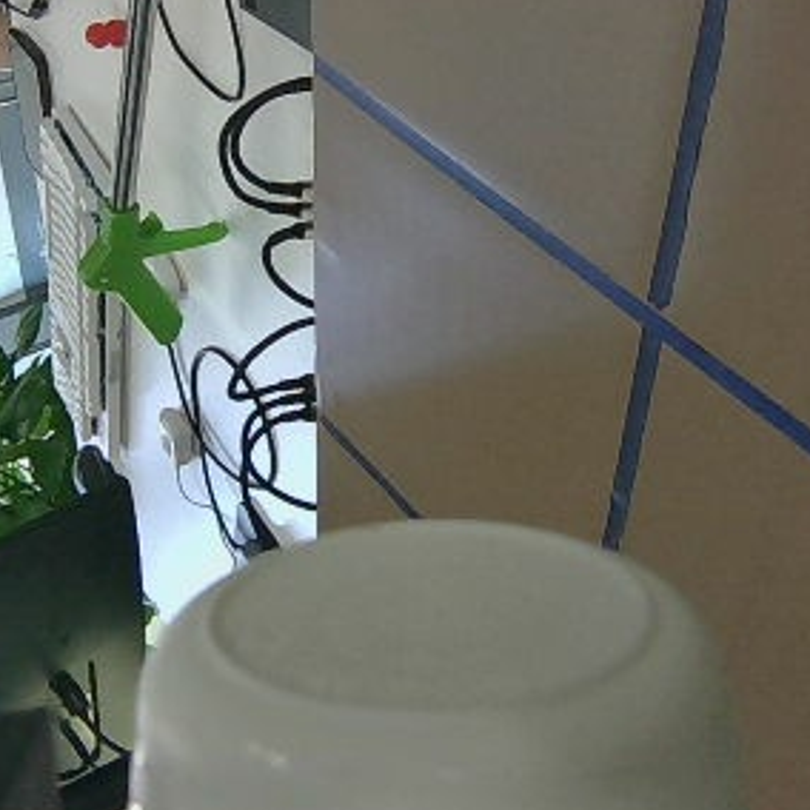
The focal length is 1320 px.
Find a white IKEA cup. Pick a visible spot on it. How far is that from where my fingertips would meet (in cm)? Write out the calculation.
Where the fingertips would meet: at (444, 748), depth ≈ 16.0 cm
White IKEA cup: at (432, 731), depth ≈ 11.3 cm
Forward = object depth − fingertip depth = 11.3 − 16.0 = -4.7 cm
Right of the fingertips ≈ -0.4 cm
Down from the fingertips ≈ -1.9 cm
Distance = √(forward² + right² + down²) = √((-4.7)² + (-0.4)² + (-1.9)²) = 5.1 cm
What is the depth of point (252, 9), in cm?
78.9
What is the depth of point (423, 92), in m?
0.58
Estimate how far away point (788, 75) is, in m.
0.41
